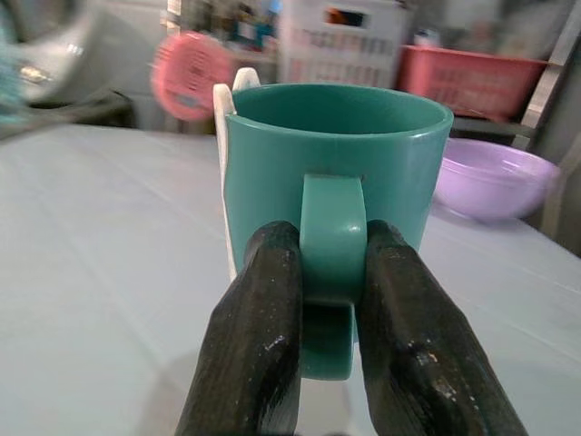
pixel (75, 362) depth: 7.8 inches
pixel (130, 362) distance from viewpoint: 8.0 inches
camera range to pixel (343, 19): 25.3 inches
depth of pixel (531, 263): 14.6 inches
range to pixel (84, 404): 7.0 inches
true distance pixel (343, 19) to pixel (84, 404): 26.0 inches
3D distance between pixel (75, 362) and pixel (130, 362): 1.1 inches
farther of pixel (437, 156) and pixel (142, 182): pixel (142, 182)
